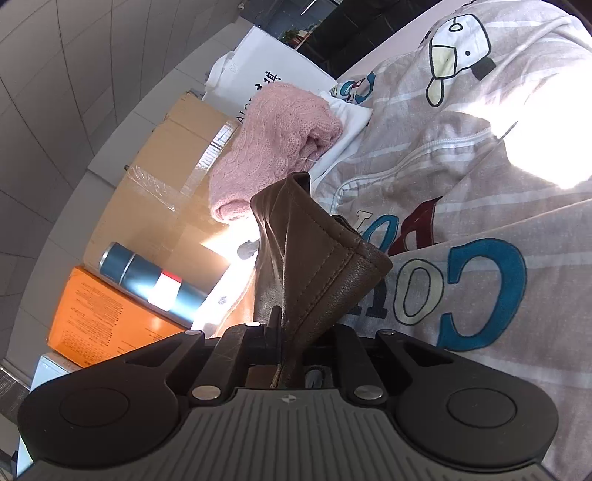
the pink sweater located at (274, 144) observed depth:
308mm.
3D dist the cartoon-print bedsheet located at (481, 207) to the pink sweater located at (274, 144):
243mm.
nearer item, the cartoon-print bedsheet located at (481, 207) vs the spot at pixel (72, 387):
The spot at pixel (72, 387).
camera range to the spot at pixel (465, 180):
132mm.
proximity winner the spot at pixel (407, 214) vs the spot at pixel (273, 160):
The spot at pixel (407, 214).
nearer item, the spot at pixel (445, 217) vs the spot at pixel (506, 367):
The spot at pixel (506, 367).
